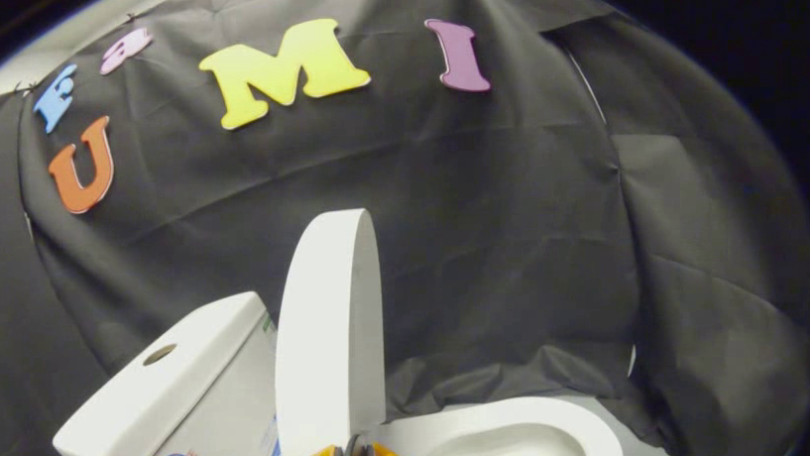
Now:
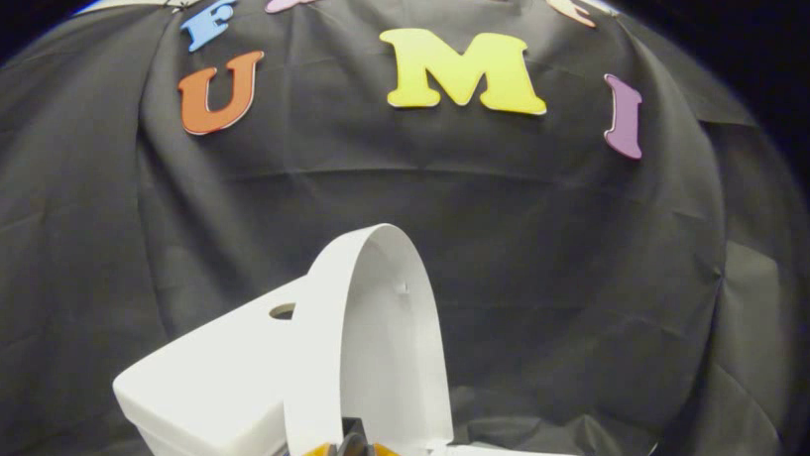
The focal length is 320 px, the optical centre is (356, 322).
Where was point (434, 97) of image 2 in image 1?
[262, 107]
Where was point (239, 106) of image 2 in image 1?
[105, 174]
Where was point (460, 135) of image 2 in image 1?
[299, 132]
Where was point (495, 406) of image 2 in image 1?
[450, 366]
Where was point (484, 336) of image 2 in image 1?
[405, 306]
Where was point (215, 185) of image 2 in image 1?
[113, 254]
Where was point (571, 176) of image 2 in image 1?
[421, 130]
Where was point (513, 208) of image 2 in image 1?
[375, 181]
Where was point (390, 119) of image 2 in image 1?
[231, 141]
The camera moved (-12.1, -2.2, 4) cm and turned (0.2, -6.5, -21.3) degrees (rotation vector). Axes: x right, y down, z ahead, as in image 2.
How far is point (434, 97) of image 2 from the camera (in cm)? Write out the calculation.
Same point in image 1: (262, 107)
Lens distortion: too large to triangulate
Depth by eye ≈ 57.1 cm
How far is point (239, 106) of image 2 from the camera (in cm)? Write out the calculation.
Same point in image 1: (105, 174)
Lens distortion: too large to triangulate
Depth by eye ≈ 67.6 cm
